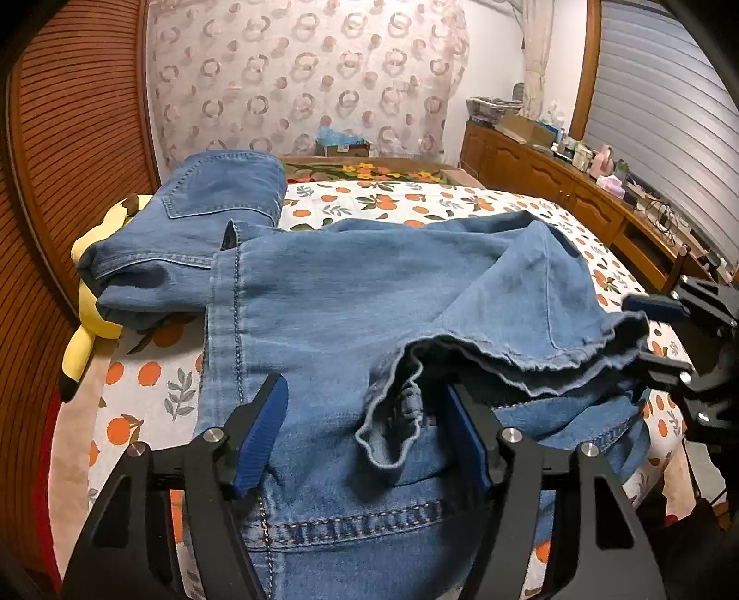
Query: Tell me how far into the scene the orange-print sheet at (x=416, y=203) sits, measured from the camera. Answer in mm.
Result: 355 mm
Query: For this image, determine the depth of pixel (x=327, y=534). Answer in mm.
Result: 77 mm
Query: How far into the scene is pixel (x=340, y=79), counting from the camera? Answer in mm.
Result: 1452 mm
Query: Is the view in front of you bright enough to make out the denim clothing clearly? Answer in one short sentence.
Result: Yes, the room is well lit and the denim shows clearly.
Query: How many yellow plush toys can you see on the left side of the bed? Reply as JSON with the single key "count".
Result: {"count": 1}
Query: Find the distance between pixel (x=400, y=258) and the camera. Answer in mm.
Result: 189 mm
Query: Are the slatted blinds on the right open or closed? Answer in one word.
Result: Closed
